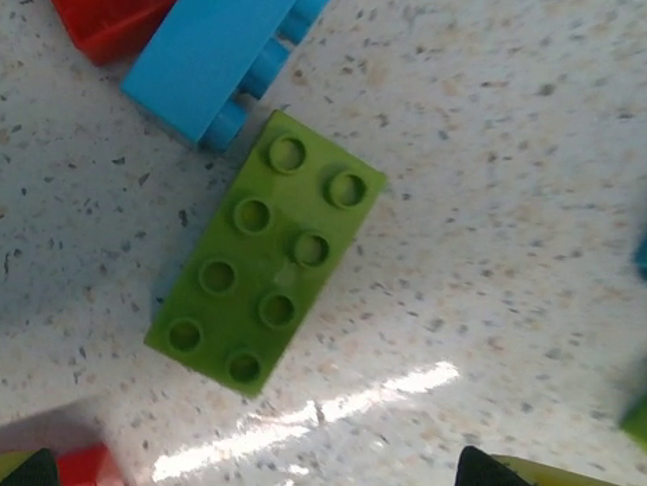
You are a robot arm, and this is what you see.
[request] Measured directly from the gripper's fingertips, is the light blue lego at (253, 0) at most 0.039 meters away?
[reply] no
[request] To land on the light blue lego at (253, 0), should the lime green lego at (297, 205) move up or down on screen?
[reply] up
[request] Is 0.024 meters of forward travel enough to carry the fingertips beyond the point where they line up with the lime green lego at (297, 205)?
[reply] no
